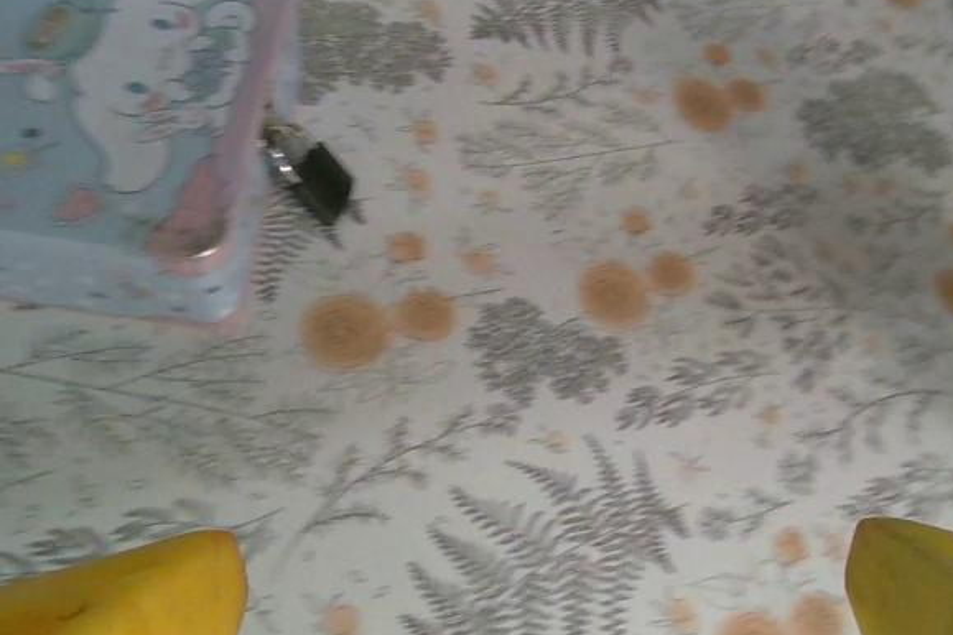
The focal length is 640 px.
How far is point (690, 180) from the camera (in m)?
0.413
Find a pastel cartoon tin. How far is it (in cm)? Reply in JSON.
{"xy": [124, 111], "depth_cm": 24.6}
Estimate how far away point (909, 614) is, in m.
0.079
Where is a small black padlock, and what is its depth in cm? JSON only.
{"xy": [325, 178], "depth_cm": 32.1}
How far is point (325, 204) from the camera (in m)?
0.321
